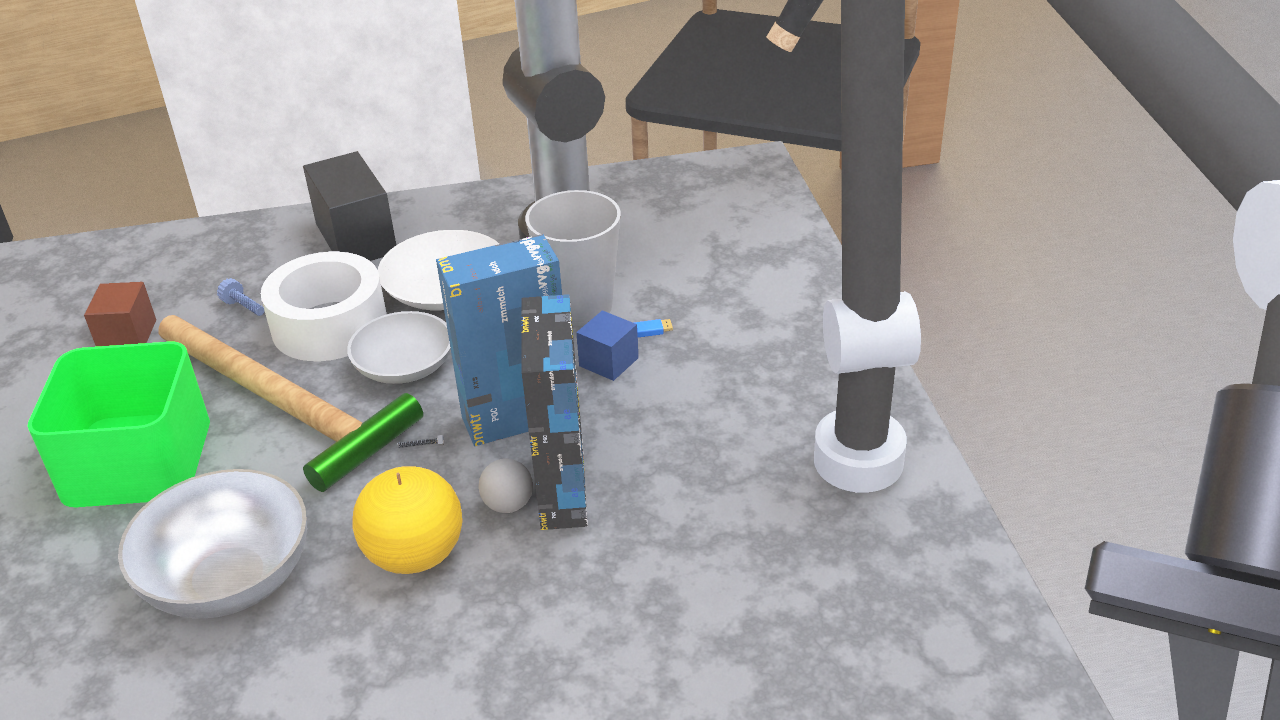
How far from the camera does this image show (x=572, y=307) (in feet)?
3.929

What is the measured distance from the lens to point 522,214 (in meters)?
1.305

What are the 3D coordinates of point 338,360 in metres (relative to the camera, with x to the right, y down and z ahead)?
(-0.277, 0.000, 1.187)

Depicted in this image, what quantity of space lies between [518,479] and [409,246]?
1.235 ft

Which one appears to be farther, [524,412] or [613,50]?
[613,50]

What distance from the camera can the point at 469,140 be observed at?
2.595 m

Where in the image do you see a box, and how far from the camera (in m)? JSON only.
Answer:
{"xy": [350, 206], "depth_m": 1.266}

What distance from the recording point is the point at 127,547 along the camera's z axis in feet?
3.129

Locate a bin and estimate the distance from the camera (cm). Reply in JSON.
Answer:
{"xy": [120, 401], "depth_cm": 112.0}

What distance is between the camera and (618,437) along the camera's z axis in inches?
42.97

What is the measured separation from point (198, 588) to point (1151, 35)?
2.469ft

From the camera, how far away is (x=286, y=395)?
3.655 feet

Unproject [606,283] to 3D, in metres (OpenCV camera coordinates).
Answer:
(-0.031, -0.071, 1.193)

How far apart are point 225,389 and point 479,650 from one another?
396 mm

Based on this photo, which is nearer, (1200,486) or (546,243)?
(1200,486)

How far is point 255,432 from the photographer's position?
1114 mm

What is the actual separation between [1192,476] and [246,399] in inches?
62.11

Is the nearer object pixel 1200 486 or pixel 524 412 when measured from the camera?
pixel 1200 486

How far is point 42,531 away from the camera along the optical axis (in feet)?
3.379
